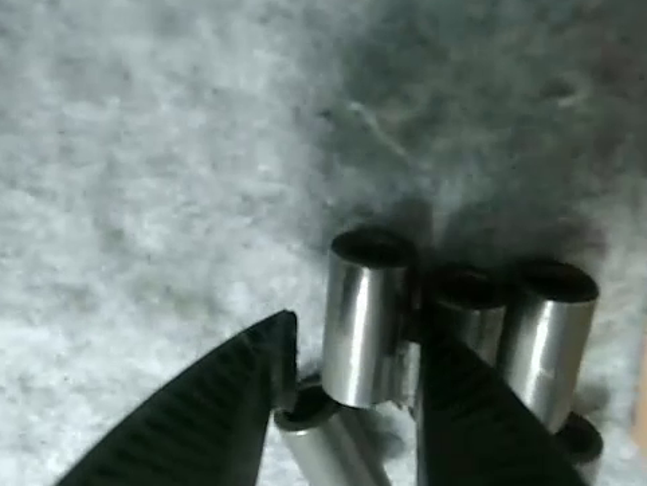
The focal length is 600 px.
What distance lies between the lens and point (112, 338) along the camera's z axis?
14.3cm

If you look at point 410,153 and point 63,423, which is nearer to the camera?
point 410,153

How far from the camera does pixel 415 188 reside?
0.126m

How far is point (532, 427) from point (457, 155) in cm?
5.5

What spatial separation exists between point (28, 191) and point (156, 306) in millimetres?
36

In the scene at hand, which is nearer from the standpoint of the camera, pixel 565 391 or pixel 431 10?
pixel 431 10

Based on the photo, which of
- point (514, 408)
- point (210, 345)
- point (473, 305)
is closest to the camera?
point (514, 408)

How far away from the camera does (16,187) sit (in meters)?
0.125

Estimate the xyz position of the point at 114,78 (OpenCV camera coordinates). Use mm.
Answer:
(-40, -31, 115)

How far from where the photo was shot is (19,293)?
137mm

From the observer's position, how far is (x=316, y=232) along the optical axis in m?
0.130

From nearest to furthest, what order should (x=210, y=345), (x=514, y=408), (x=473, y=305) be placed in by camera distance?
(x=514, y=408), (x=473, y=305), (x=210, y=345)

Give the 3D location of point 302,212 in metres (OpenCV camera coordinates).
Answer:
(-0.004, -0.006, 0.128)

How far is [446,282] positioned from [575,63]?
5.1 centimetres

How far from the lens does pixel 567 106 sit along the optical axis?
0.119m

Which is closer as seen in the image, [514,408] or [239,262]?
[514,408]

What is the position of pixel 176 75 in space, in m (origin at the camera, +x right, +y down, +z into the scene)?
(-0.028, -0.032, 0.115)

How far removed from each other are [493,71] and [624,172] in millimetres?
37

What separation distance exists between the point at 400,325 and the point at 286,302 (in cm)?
3.1

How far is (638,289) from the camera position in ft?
0.452

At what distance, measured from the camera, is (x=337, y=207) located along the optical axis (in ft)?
0.419

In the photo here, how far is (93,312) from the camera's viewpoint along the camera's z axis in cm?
14.0
